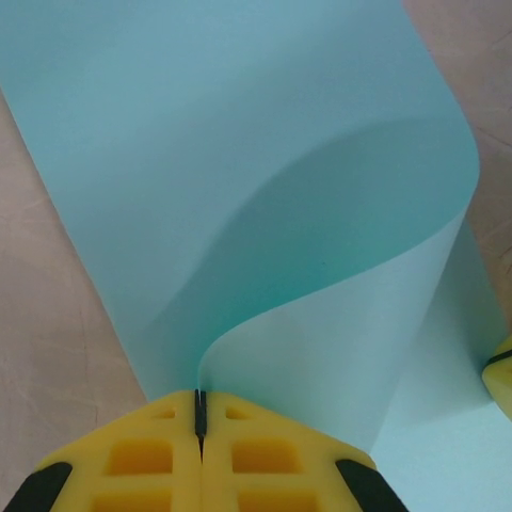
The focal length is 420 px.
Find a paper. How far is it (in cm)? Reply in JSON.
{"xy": [258, 165], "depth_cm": 10.1}
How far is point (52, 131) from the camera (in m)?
0.094
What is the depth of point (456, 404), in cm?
11.3
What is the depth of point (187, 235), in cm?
10.0
